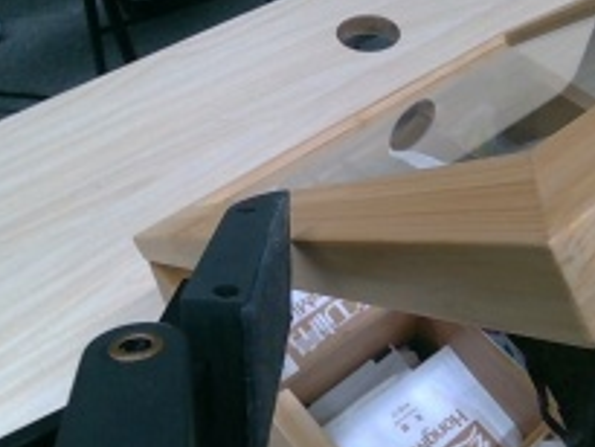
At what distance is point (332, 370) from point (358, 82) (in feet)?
0.85

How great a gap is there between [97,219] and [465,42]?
0.30 metres

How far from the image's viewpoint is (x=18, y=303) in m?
0.35

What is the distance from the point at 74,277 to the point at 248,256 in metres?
0.29

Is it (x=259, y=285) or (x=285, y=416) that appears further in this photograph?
(x=285, y=416)

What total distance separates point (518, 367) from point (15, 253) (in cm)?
28.0

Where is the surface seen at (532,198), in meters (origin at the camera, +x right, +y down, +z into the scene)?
(0.029, -0.003, 0.075)

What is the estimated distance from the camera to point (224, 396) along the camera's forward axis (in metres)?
0.08

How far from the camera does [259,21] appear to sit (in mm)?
504

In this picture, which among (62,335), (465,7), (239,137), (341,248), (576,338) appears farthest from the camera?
(465,7)

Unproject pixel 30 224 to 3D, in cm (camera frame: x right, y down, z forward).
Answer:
(-15.4, 0.1, 38.1)

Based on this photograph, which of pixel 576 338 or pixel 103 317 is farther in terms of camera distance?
pixel 103 317

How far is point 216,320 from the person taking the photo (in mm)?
76

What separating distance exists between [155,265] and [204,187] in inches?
4.88

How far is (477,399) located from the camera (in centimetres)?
24.2

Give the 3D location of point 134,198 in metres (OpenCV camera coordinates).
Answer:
(-0.097, -0.015, 0.389)

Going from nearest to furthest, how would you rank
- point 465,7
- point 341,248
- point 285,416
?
point 341,248, point 285,416, point 465,7

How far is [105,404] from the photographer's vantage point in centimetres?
6.3

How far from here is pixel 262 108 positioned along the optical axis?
0.44 meters

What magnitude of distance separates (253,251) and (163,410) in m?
0.03

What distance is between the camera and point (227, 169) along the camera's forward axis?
400 millimetres

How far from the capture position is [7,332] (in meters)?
0.34

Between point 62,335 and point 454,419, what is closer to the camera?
point 454,419
